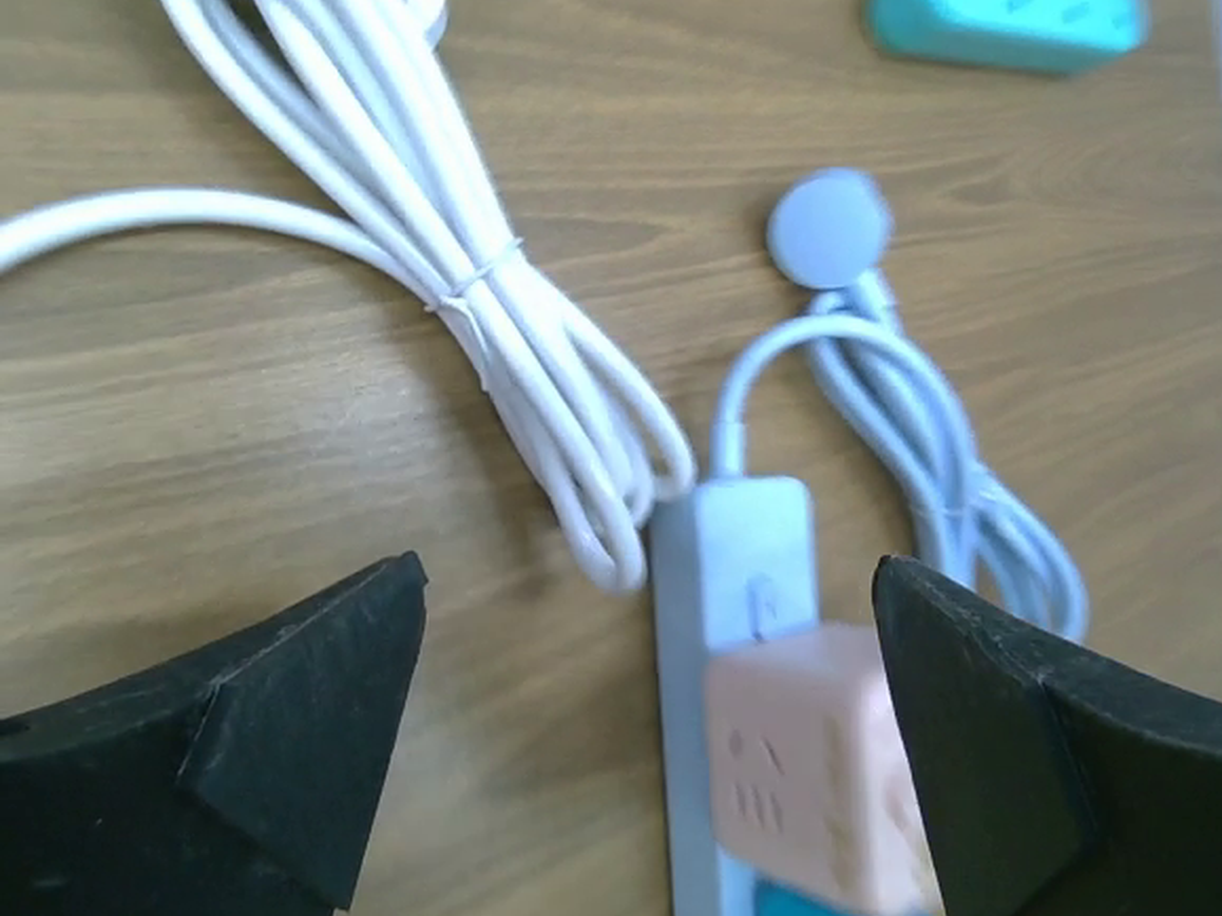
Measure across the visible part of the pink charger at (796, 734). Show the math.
Real size ≈ 6.5 cm
Edges: (774, 640), (838, 909)
Apparent size = √((838 − 774)² + (909 − 640)²) = 277 px
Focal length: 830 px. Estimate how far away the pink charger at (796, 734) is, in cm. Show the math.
Depth = focal length × real size / apparent size = 830 × 6.5 / 277 = 19.5 cm
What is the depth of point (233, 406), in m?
0.19
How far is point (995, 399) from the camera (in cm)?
34.9
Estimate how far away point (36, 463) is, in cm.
17.0
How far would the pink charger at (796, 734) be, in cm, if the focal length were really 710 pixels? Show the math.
Depth = focal length × real size / apparent size = 710 × 6.5 / 277 = 16.7 cm
